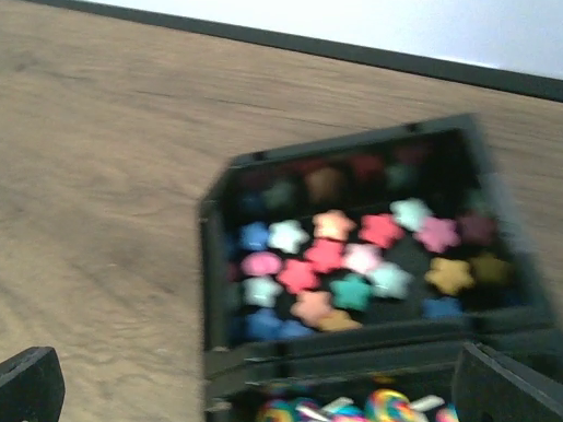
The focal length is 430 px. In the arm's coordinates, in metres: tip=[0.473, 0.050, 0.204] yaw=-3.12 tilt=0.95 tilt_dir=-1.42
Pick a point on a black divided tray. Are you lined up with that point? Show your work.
Black divided tray: pixel (455, 178)
Spot straight below the gripper: (307, 419)
Offset right in the image ≈ 0.099 m
Offset up in the image ≈ 0.132 m
Image right, in the arm's axes = (cos(yaw), sin(yaw)) = (cos(-3.12), sin(-3.12)) = (-1.000, -0.022)
Image up, in the arm's axes = (-sin(yaw), cos(yaw)) = (0.022, -1.000)
Move = offset right × image right + offset up × image up = 0.099 × (-1.000, -0.022) + 0.132 × (0.022, -1.000) = (-0.096, -0.134) m
Goal = tip + move = (0.473, 0.050) + (-0.096, -0.134) = (0.377, -0.084) m
Length of the move = √((-0.096)² + (-0.134)²) = 0.165 m
Lined up (within 0.02 m)? 0.165 ≥ 0.02, so no
